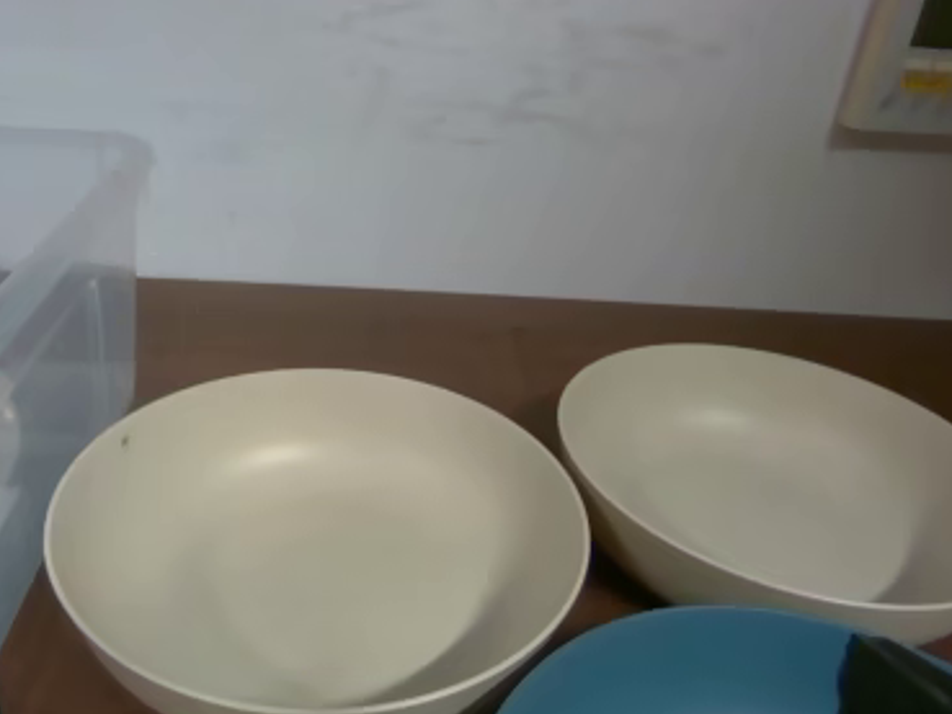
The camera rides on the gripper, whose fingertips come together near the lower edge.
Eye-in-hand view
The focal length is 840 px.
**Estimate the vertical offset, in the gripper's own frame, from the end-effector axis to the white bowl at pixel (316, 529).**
15 cm down

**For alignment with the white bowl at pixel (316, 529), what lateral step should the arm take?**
4 cm to the left

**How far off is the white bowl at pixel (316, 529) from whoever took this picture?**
about 38 cm

